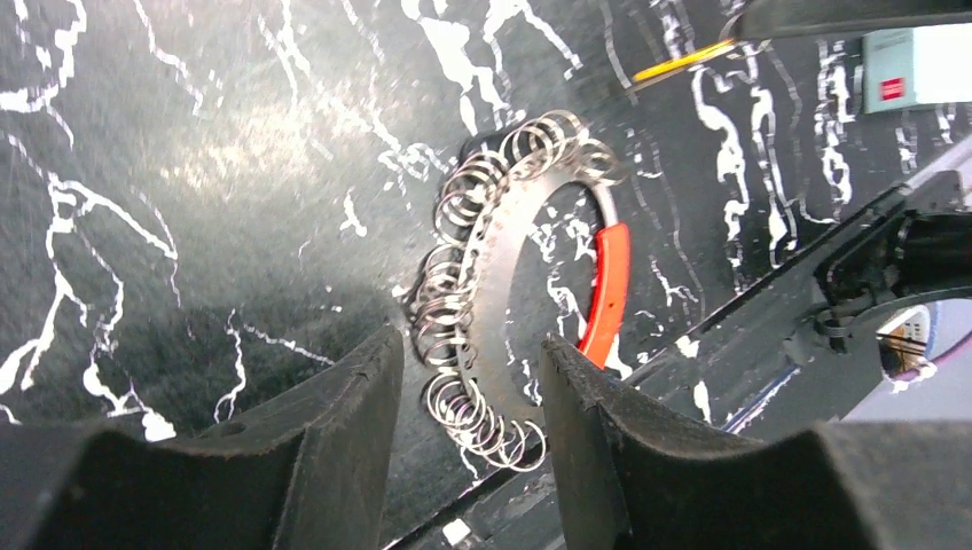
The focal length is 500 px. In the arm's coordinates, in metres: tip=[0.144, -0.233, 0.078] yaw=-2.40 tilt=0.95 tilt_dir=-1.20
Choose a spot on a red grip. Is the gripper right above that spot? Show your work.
Red grip: pixel (612, 235)
Where the gripper would land: (401, 320)
Gap right in the image ≈ 0.107 m
Gap up in the image ≈ 0.039 m
Image right, in the arm's axes = (cos(yaw), sin(yaw)) = (cos(-2.40), sin(-2.40)) = (-0.737, -0.675)
Image up, in the arm's axes = (-sin(yaw), cos(yaw)) = (0.675, -0.737)
Move = gap right · image right + gap up · image up = 0.107 · (-0.737, -0.675) + 0.039 · (0.675, -0.737) = (-0.053, -0.101) m
New position = tip + move = (0.144, -0.233) + (-0.053, -0.101) = (0.091, -0.334) m
Distance to move = √((-0.053)² + (-0.101)²) = 0.114 m
Lined up (within 0.02 m)? 0.114 ≥ 0.02, so no
